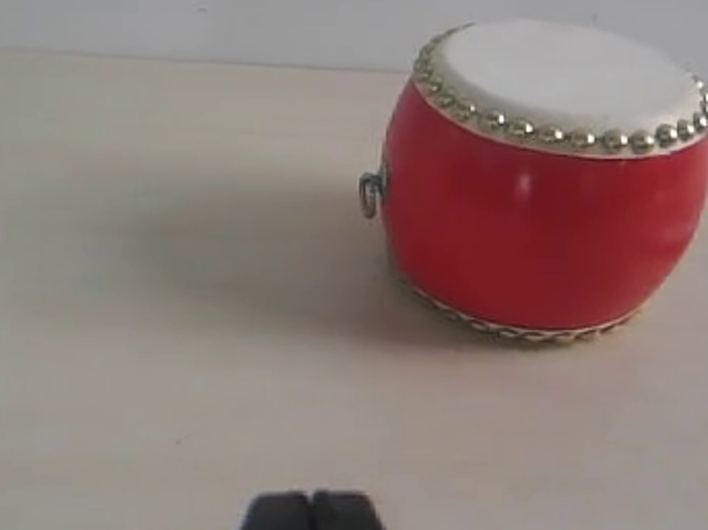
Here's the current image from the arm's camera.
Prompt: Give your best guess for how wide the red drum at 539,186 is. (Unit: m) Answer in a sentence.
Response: The true width of the red drum at 539,186 is 0.133 meters.

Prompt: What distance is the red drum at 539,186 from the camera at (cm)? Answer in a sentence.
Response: The range from the camera to the red drum at 539,186 is 38.5 centimeters.

